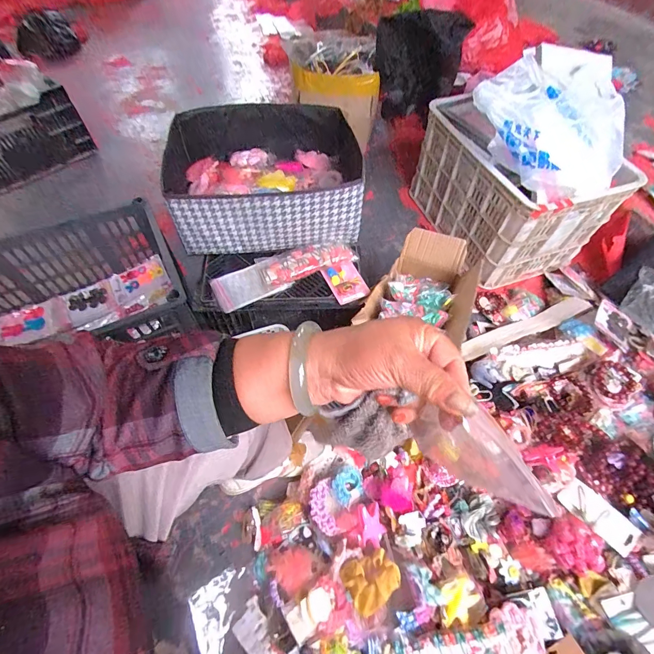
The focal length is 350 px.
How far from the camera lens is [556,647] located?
59.4cm

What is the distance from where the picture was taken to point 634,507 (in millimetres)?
692

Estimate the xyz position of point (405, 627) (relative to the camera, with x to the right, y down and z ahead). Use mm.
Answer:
(137, 522, 612)

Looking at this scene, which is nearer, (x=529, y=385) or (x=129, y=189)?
(x=529, y=385)

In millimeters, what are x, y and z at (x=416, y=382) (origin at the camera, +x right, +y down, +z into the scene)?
(60, 37, 236)

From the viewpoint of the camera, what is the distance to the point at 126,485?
0.358m

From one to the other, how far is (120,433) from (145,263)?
779 millimetres

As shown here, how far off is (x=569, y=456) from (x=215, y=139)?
3.574 ft

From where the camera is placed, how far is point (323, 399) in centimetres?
28.7

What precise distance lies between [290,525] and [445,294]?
1.831 ft

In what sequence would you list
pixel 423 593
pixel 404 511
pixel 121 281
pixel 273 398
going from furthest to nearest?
pixel 121 281, pixel 404 511, pixel 423 593, pixel 273 398

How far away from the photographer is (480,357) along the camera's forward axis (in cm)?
87.8

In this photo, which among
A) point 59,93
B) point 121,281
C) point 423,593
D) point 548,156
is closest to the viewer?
point 423,593

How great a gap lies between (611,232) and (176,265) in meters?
1.241

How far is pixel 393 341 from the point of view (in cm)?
24.6

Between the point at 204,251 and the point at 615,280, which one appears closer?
the point at 204,251

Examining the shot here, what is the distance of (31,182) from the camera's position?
1272mm

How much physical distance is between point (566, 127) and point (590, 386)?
597 millimetres

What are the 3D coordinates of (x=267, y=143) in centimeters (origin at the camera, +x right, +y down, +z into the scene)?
(-15.5, -47.8, 91.6)

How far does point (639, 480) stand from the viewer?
2.253 ft

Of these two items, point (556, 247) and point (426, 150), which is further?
point (426, 150)

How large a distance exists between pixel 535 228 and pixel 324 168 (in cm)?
55.3

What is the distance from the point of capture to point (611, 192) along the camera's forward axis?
2.791 ft
